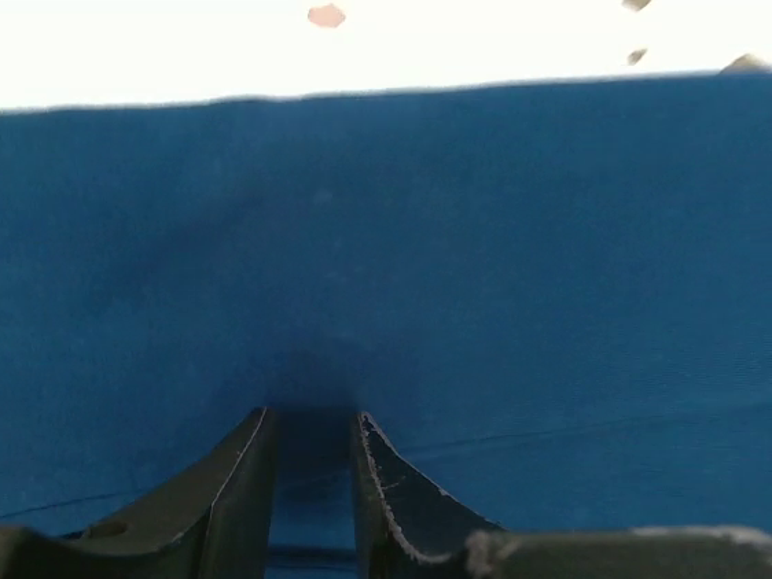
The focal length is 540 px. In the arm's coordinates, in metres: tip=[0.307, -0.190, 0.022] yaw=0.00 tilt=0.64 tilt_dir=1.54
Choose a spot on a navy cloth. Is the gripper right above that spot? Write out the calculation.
Navy cloth: at (522, 273)
Spot straight below the gripper: (311, 420)
Offset right in the image ≈ 0.057 m
Offset up in the image ≈ 0.042 m
Image right, in the arm's axes = (cos(yaw), sin(yaw)) = (cos(0.00), sin(0.00)) = (1.000, 0.000)
Image up, in the arm's axes = (-sin(yaw), cos(yaw)) = (0.000, 1.000)
Move = offset right * image right + offset up * image up = 0.057 * (1.000, 0.000) + 0.042 * (0.000, 1.000) = (0.057, 0.042) m
Goal = tip + move = (0.307, -0.190) + (0.057, 0.042) = (0.364, -0.148) m
Distance to move = sqrt(0.057^2 + 0.042^2) = 0.071 m
Lined up (within 0.02 m)? 0.071 >= 0.02, so no
